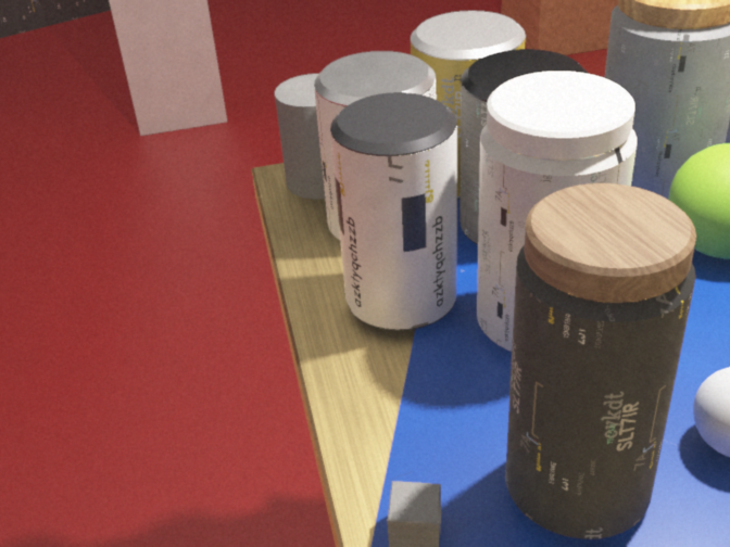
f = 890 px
[request] What is the distance between the camera and the can @ 397,208? Use a full sentence.
[reply] The depth of the can @ 397,208 is 45.9 cm.
[request] From the camera's viewpoint, is the spot at pixel 424,63 closer in than the spot at pixel 567,277?
[reply] nope
[request] i need the depth for the spot at pixel 384,244
Use a full sentence.
[reply] The camera's distance to the spot at pixel 384,244 comes out to 47.4 cm.
[request] Ranking the jar @ 595,355 and the spot at pixel 166,32 by distance from the camera, which comes out farther? Use a full sentence.
[reply] Out of the jar @ 595,355 and the spot at pixel 166,32, the one further from the camera is the spot at pixel 166,32.
[request] What's the depth of the spot at pixel 555,241 in this frame? Use a full sentence.
[reply] From the look of it, the spot at pixel 555,241 is 32.1 cm from the camera.
[request] between the spot at pixel 601,52 and the spot at pixel 441,98 which is further from camera
Use a full sentence.
[reply] Seen from the camera, of the spot at pixel 601,52 and the spot at pixel 441,98 the further one is the spot at pixel 601,52.
